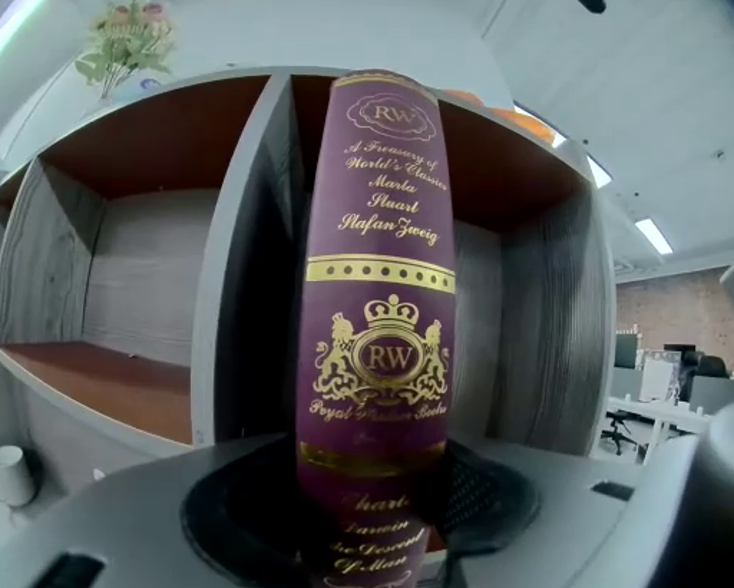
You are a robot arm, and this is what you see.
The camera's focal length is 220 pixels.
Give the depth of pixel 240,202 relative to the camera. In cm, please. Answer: Pixel 240,202 sits about 8.2 centimeters away.
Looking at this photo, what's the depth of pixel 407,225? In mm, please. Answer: I'd say 76 millimeters.
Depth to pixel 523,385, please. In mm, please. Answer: It's roughly 186 millimeters from the lens.
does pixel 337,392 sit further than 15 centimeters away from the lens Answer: No.
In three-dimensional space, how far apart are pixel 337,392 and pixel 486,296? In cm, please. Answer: I get 24.0 centimeters.
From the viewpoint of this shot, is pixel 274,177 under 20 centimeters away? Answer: Yes.
